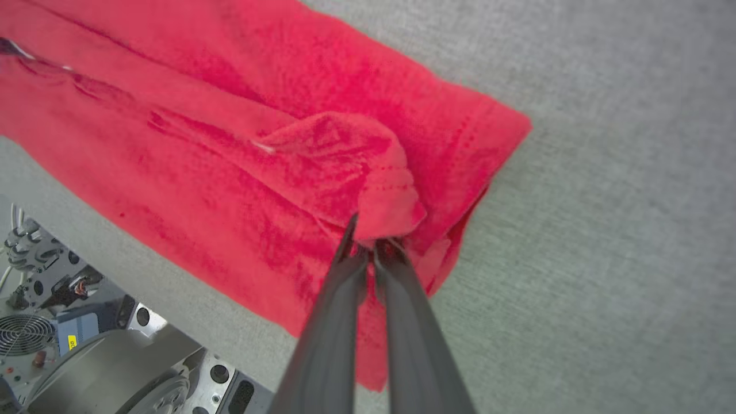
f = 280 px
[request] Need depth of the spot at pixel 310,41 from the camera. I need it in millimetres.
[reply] 115 millimetres.
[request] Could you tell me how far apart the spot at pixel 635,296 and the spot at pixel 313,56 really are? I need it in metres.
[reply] 0.154 metres.
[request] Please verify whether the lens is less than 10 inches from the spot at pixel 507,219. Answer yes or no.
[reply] Yes.
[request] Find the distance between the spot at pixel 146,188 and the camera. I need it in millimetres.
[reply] 144 millimetres.
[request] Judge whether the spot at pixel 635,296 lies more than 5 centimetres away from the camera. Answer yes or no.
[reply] Yes.
